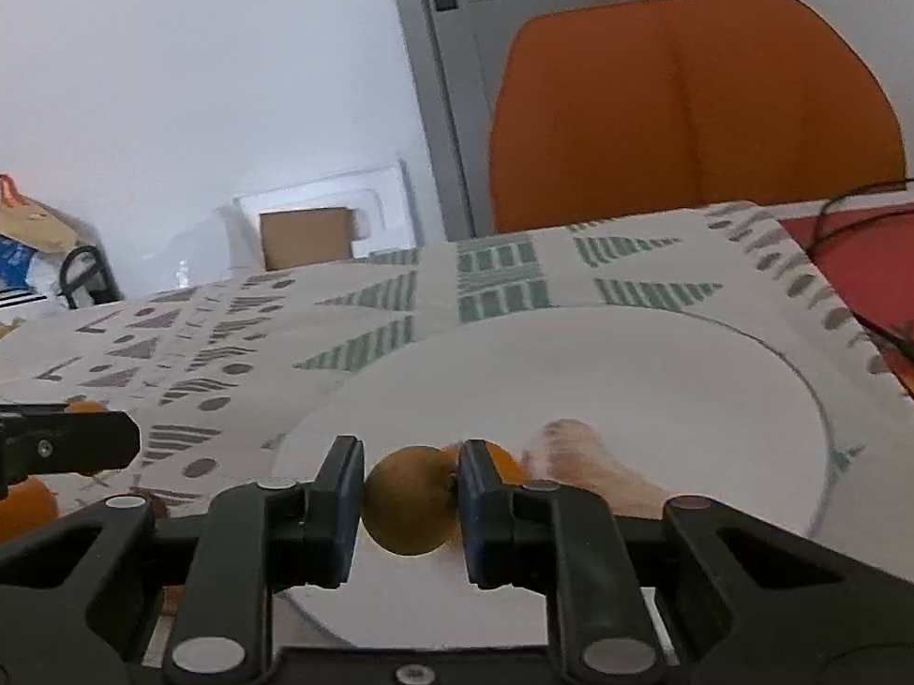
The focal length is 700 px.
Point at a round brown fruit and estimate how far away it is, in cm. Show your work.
Location: (408, 494)
Opposite edges: (406, 448), (411, 555)
Size in the image = √((411 − 406)² + (555 − 448)²) = 107 px
Physical size ≈ 2.0 cm
Distance from the camera = focal length × physical size ÷ size in the image = 700 × 2.0 ÷ 107 = 13.1 cm
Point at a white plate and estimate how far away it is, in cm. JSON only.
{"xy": [689, 401], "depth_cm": 26.5}
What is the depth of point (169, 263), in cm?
172.9
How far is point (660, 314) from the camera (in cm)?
29.7
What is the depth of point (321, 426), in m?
0.283
